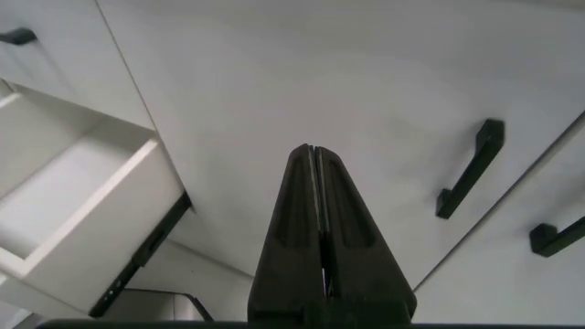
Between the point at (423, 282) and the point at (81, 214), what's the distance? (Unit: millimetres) Somewhere around 474 millimetres.
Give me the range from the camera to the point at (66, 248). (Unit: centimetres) Roughly 36.6 centimetres.
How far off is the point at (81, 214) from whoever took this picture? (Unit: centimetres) Looks like 37.9 centimetres.
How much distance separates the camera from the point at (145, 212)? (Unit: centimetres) Depth: 48.4 centimetres.
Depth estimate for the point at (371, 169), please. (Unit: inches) It's about 12.1 inches away.
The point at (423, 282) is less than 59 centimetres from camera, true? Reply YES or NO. YES.
